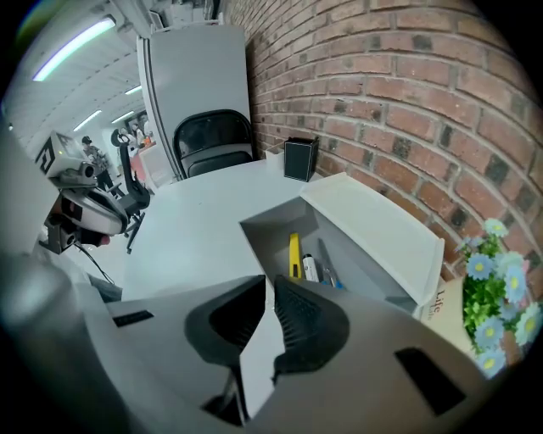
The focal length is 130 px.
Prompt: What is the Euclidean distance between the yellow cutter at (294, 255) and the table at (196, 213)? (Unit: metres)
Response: 0.264 meters

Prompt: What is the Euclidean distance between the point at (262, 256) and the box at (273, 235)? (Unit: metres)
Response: 0.045 meters

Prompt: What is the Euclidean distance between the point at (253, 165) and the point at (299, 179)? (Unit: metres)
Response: 0.218 meters

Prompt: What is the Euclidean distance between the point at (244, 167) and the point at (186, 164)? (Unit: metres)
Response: 0.398 meters

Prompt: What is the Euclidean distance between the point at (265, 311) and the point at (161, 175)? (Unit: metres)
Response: 1.733 meters

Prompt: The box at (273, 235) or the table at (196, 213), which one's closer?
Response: The box

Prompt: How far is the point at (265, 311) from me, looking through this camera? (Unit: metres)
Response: 0.149 meters

